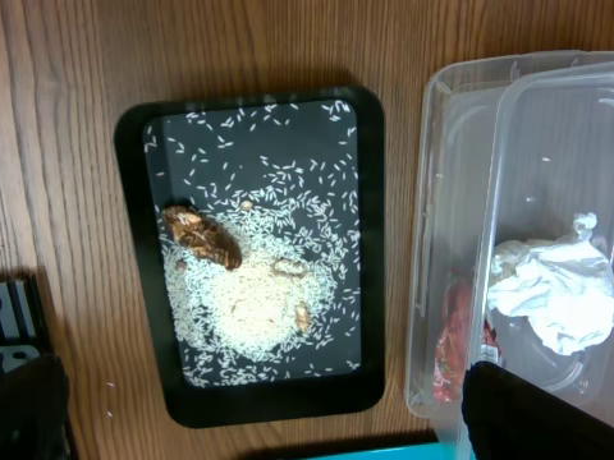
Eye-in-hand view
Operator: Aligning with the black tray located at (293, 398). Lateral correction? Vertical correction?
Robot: right 0.024 m, then down 0.243 m
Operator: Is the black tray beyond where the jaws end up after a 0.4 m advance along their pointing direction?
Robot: no
